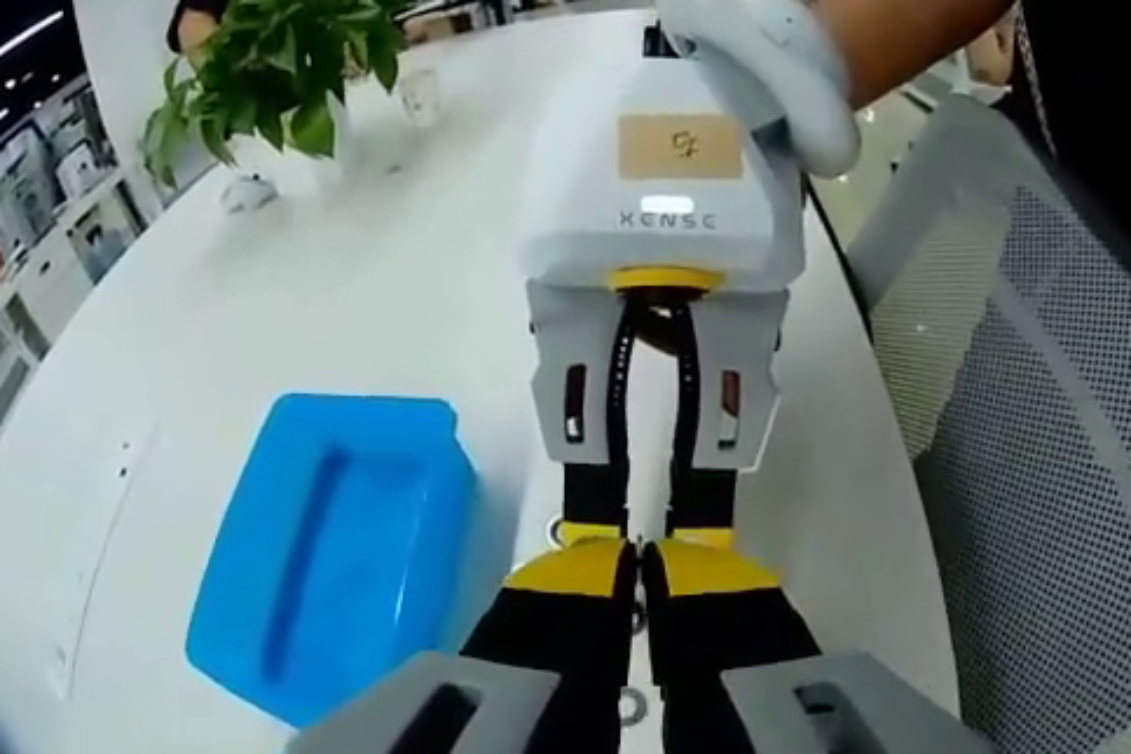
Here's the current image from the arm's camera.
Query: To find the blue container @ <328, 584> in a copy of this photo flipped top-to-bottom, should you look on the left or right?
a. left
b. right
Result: a
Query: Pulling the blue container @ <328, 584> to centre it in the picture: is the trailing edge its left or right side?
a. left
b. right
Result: a
